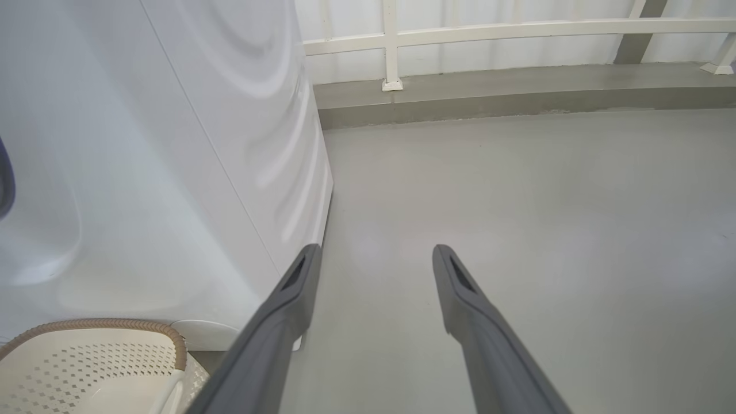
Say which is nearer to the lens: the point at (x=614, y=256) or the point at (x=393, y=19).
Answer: The point at (x=614, y=256).
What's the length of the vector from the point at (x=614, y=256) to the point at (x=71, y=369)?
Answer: Around 96.3 centimeters.
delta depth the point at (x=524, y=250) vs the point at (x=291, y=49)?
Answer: Around 8.8 centimeters.
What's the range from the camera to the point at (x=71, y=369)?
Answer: Around 41.8 centimeters.
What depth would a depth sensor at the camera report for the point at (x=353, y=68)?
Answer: Around 111.0 centimeters.
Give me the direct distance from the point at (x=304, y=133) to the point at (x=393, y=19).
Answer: Around 67.2 centimeters.
